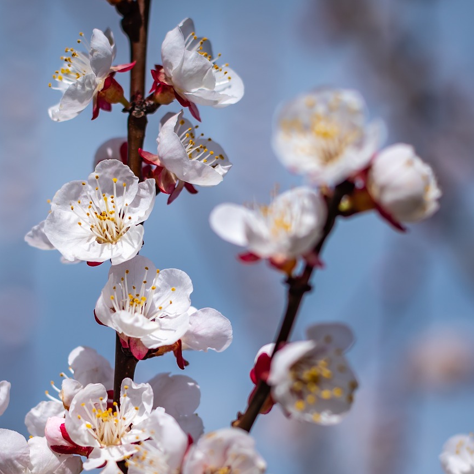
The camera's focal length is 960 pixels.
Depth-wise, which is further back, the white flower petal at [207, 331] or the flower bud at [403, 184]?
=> The white flower petal is farther.
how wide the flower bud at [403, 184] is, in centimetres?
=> 1.7 cm wide.
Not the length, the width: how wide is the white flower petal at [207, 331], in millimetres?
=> 11 mm, roughly.
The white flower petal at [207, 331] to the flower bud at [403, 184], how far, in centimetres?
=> The distance is about 8.4 cm.
